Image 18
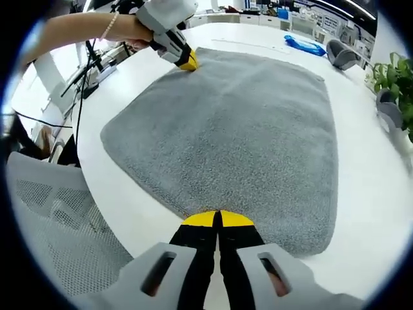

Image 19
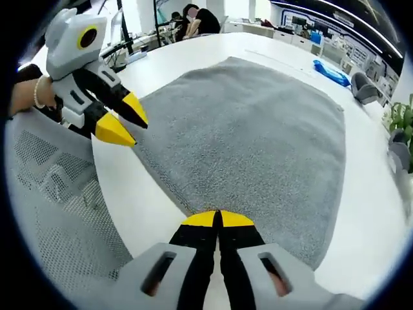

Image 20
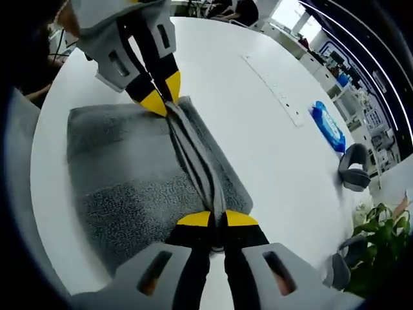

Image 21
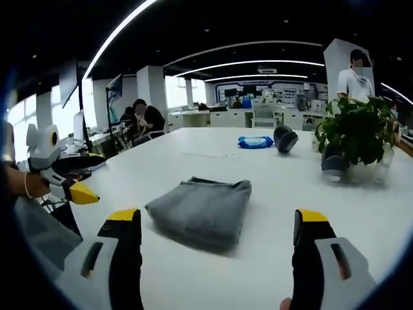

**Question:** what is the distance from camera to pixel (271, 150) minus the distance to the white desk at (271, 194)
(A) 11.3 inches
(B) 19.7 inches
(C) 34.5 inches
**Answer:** A

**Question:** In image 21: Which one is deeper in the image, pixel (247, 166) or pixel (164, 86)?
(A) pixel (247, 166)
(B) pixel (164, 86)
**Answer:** B

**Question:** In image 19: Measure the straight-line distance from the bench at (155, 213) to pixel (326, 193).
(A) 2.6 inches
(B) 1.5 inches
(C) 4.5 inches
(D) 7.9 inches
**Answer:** D

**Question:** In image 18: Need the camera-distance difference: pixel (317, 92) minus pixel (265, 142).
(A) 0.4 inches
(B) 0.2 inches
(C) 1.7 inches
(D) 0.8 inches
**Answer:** C

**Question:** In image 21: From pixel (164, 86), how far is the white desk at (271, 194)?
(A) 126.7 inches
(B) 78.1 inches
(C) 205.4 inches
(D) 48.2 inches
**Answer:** C

